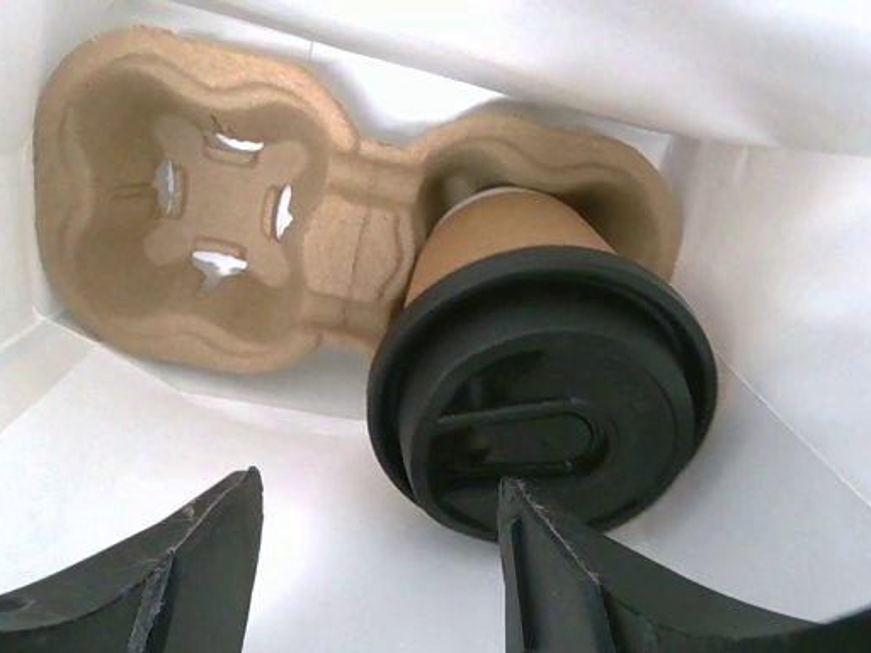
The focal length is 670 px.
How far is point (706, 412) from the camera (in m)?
0.162
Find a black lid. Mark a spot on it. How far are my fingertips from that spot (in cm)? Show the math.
Where the fingertips would meet: pixel (376, 487), depth ~ 14.9 cm
Black lid: pixel (550, 366), depth ~ 15.4 cm
Forward = object depth - fingertip depth = 15.4 - 14.9 = 0.5 cm
Right of the fingertips ~ 4.0 cm
Down from the fingertips ~ -2.7 cm
Total distance = sqrt(forward**2 + right**2 + down**2) = sqrt(0.5**2 + 4.0**2 + (-2.7)**2) = 4.9 cm
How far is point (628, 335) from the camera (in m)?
0.149
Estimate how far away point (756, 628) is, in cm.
6.2
